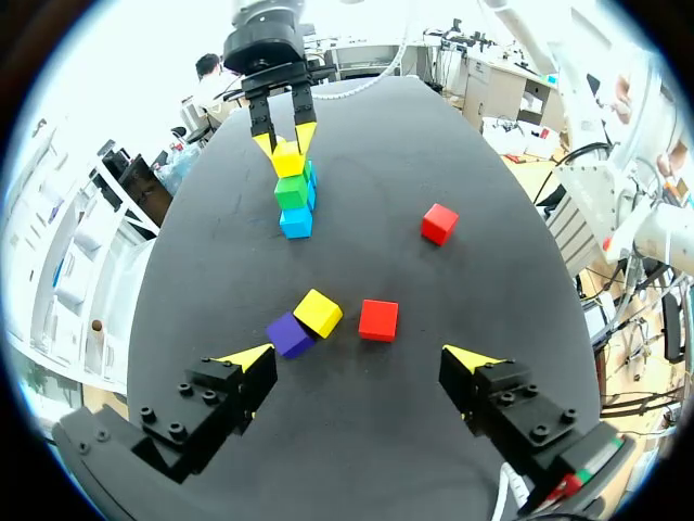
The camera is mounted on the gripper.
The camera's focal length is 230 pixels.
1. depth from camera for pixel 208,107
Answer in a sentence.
The depth is 51.9 inches.
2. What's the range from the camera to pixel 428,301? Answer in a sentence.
It's roughly 8.7 inches from the lens.
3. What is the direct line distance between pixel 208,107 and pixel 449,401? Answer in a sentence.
They're about 92.3 inches apart.
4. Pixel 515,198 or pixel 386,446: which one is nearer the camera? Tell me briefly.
Closer: pixel 386,446
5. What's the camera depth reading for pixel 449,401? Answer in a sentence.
It's roughly 6.7 inches from the lens.
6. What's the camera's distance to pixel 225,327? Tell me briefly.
Depth: 8.9 inches.
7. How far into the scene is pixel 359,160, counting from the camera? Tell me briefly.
13.5 inches from the camera.
